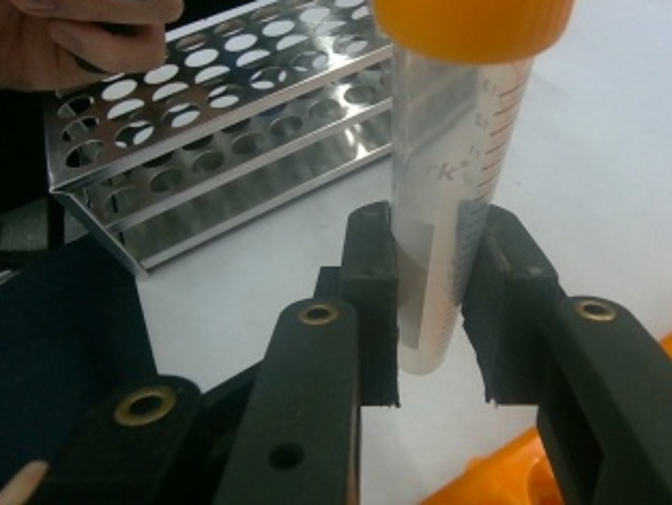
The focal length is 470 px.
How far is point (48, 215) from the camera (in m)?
1.25
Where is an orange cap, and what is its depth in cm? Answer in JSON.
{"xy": [462, 26], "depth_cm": 5.0}
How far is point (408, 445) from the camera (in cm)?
18.3
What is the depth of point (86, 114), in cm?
23.8
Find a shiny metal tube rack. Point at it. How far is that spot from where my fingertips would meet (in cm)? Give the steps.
Where the fingertips would meet: at (431, 282), depth ≈ 11.2 cm
Shiny metal tube rack: at (275, 136), depth ≈ 25.4 cm
Ahead = object depth - fingertip depth = 25.4 - 11.2 = 14.2 cm
Right of the fingertips ≈ -7.3 cm
Down from the fingertips ≈ -6.9 cm
Total distance = √(ahead² + right² + down²) = √(14.2² + (-7.3)² + (-6.9)²) = 17.4 cm
